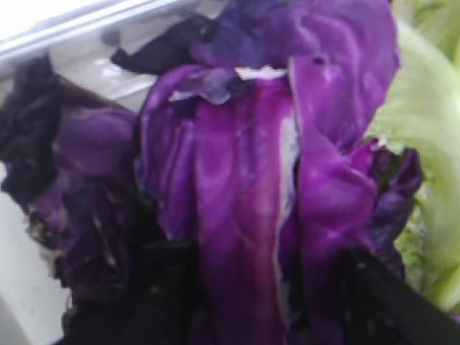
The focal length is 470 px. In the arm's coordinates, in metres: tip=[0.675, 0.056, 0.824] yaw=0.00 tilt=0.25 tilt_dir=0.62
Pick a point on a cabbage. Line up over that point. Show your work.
Cabbage: at (428, 114)
Where the gripper would land: (266, 284)
Offset right in the image ≈ 0.040 m
Offset up in the image ≈ 0.043 m
Image right, in the arm's axes = (cos(yaw), sin(yaw)) = (cos(0.00), sin(0.00)) = (1.000, 0.000)
Image up, in the arm's axes = (-sin(yaw), cos(yaw)) = (0.000, 1.000)
Move = offset right · image right + offset up · image up = 0.040 · (1.000, 0.000) + 0.043 · (0.000, 1.000) = (0.040, 0.043) m
Goal = tip + move = (0.675, 0.056) + (0.040, 0.043) = (0.715, 0.099) m
Distance to move = √(0.040² + 0.043²) = 0.059 m
Already lined up (within 0.02 m)? 0.059 ≥ 0.02, so no
